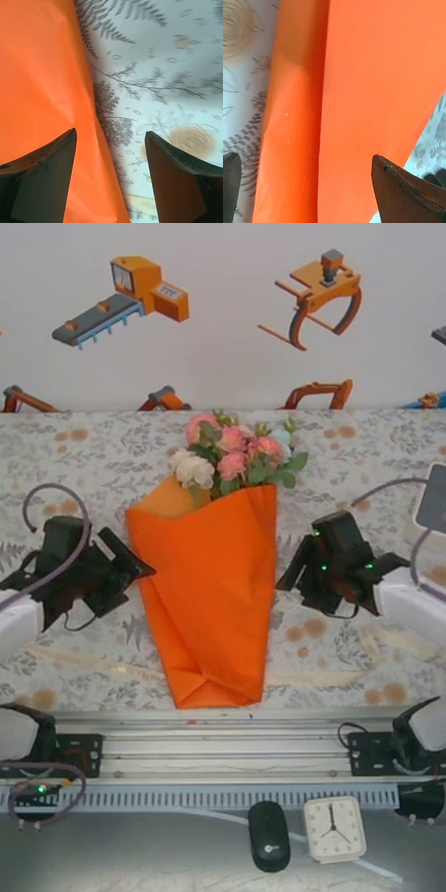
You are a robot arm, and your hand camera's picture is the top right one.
Give the distance from the end effector fingertips to the orange paper @ [361, 82]. Report lengths in mm.

99 mm.

